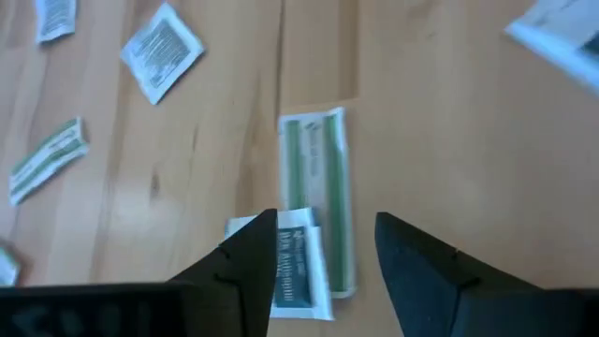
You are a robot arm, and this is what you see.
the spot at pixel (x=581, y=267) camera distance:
0.107 meters
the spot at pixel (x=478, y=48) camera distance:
0.134 meters
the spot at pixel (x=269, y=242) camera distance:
0.087 meters
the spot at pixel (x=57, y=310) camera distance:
0.036 meters
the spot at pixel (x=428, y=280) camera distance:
0.071 meters
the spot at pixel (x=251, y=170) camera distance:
0.165 meters
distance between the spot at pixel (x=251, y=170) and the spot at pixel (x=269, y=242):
0.083 meters
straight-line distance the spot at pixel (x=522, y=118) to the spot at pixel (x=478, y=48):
0.037 meters
